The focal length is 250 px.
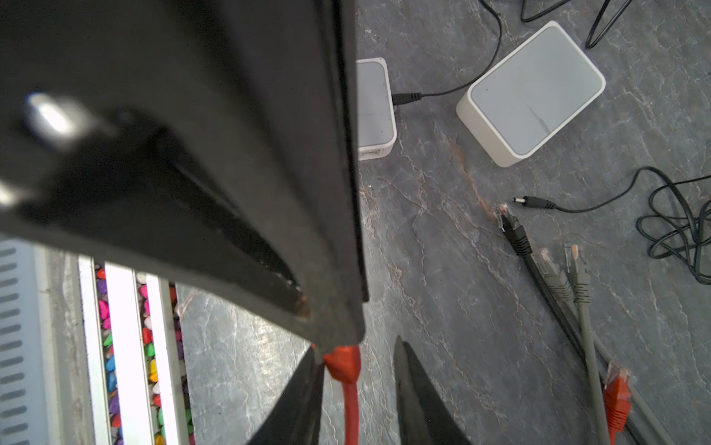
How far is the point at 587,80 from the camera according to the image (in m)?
0.20

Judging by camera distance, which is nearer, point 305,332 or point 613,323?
point 305,332

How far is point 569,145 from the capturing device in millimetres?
220

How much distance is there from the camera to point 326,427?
0.19m

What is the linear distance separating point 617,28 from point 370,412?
38.8 cm

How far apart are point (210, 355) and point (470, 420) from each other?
0.20 m

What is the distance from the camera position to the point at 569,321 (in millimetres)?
202

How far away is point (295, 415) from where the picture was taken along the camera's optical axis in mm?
61

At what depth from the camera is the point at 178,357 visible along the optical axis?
0.19 meters

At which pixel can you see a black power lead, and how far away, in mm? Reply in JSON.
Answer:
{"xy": [443, 92], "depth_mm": 214}

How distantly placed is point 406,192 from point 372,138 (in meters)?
0.05

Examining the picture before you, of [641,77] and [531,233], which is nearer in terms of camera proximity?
[531,233]

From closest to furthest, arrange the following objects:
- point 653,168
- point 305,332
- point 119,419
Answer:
point 305,332 < point 119,419 < point 653,168

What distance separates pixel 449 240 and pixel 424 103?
113mm

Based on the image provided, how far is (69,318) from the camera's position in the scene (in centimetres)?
18.9

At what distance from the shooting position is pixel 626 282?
20.8cm

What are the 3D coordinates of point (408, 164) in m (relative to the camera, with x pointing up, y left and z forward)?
(0.039, -0.042, 0.212)

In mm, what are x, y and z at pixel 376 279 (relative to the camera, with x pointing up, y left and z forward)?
(-49, -14, 200)
